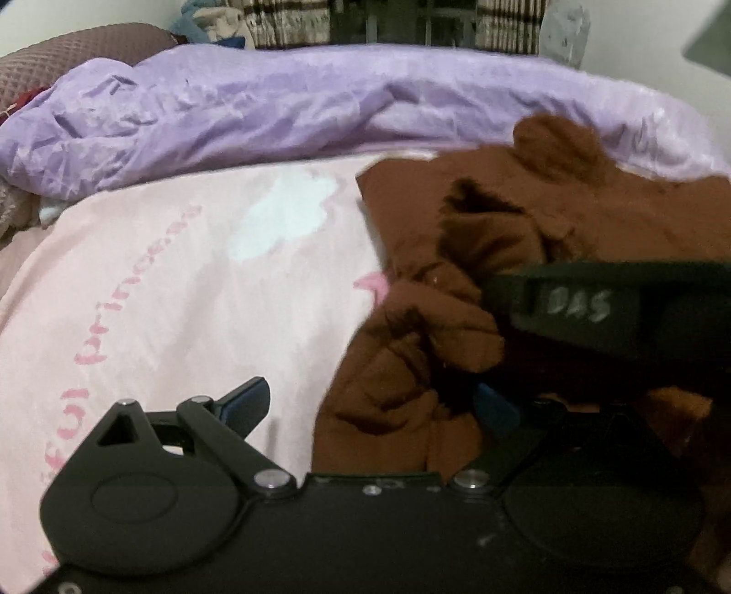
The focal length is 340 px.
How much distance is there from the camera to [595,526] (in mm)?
39

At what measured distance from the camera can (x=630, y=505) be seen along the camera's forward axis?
0.041 m

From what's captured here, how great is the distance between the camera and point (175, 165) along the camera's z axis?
0.375 metres

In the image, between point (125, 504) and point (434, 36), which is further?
point (434, 36)

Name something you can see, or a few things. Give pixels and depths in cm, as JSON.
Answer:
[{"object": "brown garment", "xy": [630, 219], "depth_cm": 20.5}]

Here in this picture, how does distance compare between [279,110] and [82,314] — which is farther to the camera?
[279,110]

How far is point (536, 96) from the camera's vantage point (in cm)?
41.9

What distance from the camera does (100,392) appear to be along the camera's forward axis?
0.170 m

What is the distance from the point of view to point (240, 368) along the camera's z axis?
19.1 centimetres

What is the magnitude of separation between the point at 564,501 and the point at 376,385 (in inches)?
3.91

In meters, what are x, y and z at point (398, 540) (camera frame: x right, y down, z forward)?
(0.004, 0.039, 0.045)

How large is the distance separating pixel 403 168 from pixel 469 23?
8.686ft

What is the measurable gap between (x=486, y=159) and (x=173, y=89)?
61.4 centimetres

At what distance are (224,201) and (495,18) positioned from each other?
2438mm

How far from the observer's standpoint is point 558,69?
0.547 m

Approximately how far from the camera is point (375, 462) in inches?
4.96

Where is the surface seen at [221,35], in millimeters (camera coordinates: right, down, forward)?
(-978, -1677, 1533)
